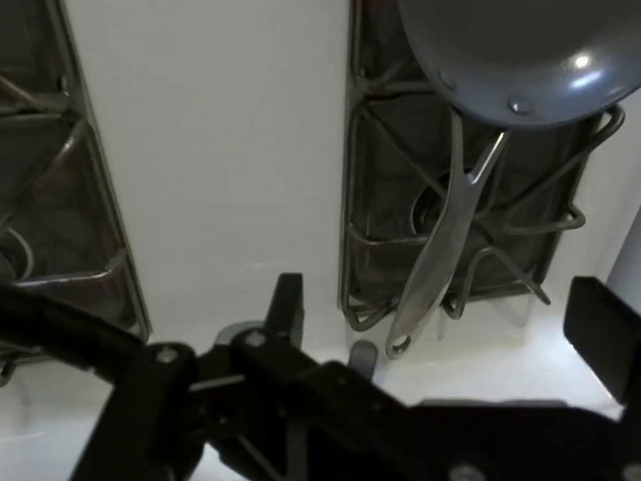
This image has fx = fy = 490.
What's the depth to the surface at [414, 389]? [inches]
Approximately 21.2 inches
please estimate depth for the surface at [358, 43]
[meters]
Approximately 0.322 meters
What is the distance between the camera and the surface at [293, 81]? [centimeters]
Approximately 33.1 centimeters
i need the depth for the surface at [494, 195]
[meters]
Approximately 0.424 meters
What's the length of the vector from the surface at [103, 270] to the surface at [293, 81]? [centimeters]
Approximately 21.0 centimeters
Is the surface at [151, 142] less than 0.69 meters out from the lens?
Yes
